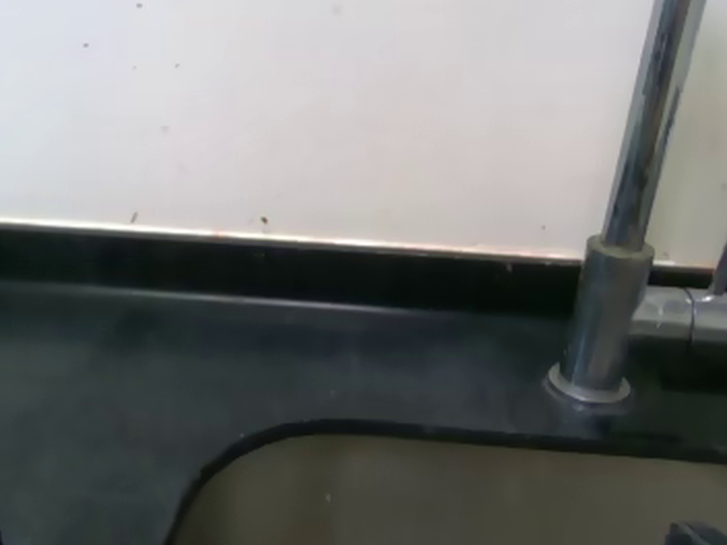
Q1. Need the left-right offset of the faucet wrt the fingertips.
[A] left 0.154 meters
[B] right 0.154 meters
A1. [B] right 0.154 meters

Q2. Give the along-axis distance from the fingertip plane to the faucet.
[A] 0.267 meters
[B] 0.537 meters
[C] 0.133 meters
A2. [A] 0.267 meters

